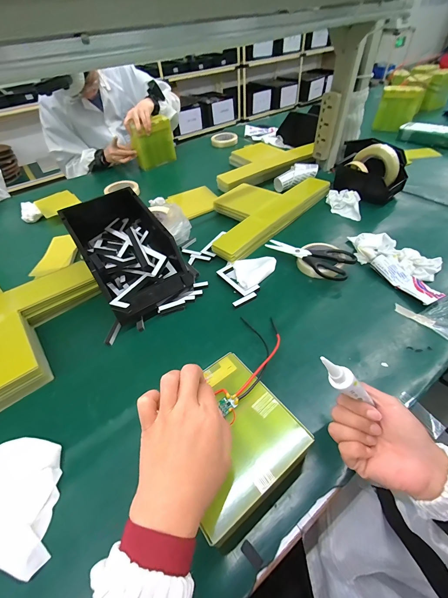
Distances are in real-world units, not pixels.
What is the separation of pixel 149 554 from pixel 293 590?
0.43 meters

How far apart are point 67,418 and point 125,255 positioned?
0.29 meters

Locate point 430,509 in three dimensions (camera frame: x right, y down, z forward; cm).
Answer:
(19.5, 19.9, 25.0)

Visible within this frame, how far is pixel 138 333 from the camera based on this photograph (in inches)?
19.40

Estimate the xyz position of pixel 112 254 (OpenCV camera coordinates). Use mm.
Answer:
(-215, -85, 508)

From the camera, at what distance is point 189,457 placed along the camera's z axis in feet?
0.71

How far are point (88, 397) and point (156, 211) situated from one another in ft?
1.62

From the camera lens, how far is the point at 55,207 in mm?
798

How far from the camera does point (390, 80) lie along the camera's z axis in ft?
4.38

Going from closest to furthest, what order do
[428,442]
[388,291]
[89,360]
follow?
[428,442] < [89,360] < [388,291]

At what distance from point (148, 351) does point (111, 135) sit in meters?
0.96

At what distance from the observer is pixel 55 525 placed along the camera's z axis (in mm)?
306

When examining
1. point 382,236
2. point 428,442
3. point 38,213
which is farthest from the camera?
point 38,213

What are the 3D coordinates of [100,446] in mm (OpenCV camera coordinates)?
(-171, 205, 366)

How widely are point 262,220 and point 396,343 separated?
1.334ft

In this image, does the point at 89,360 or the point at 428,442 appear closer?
the point at 428,442

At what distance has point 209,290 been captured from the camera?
1.785 ft

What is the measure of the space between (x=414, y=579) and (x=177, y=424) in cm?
40.4

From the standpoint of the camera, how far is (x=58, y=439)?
36.4 cm

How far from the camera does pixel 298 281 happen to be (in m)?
0.55

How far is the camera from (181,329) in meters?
0.49

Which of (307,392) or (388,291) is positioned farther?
(388,291)

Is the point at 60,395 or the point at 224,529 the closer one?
the point at 224,529
